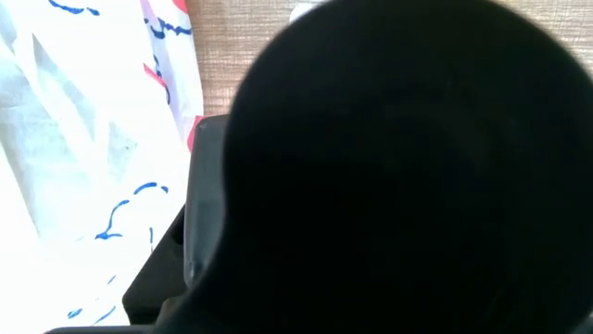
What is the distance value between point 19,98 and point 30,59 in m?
0.028

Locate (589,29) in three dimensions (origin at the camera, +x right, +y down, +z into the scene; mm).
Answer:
(186, -86, 190)

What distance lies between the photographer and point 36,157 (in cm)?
22.1

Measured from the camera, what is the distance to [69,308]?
0.787 feet

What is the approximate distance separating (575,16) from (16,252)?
423mm

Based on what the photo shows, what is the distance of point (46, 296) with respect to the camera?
0.238 metres

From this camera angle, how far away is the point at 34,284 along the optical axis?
0.234 m

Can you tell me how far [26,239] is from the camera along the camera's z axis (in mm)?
233

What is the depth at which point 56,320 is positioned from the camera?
239mm

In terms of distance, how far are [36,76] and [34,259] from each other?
0.460 ft

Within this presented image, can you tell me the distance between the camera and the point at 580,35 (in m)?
0.191

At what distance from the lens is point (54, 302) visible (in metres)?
0.239

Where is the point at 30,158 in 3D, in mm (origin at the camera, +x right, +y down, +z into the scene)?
(-195, -5, 221)

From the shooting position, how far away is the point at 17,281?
227mm

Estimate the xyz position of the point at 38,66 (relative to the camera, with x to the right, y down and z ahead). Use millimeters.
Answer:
(-177, -68, 207)
